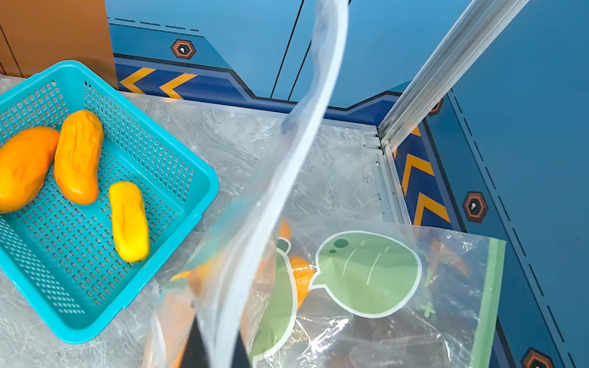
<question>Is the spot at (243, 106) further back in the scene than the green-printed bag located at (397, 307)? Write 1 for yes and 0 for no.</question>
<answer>1</answer>
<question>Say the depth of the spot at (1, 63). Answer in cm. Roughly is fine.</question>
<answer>Approximately 55cm.</answer>
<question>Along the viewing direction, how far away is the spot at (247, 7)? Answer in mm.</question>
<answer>Approximately 528mm.</answer>
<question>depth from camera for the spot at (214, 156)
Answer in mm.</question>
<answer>Approximately 623mm.</answer>
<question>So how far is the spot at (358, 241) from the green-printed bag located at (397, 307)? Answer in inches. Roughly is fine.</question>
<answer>Approximately 3in.</answer>
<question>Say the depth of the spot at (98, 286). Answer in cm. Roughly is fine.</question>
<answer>Approximately 46cm.</answer>
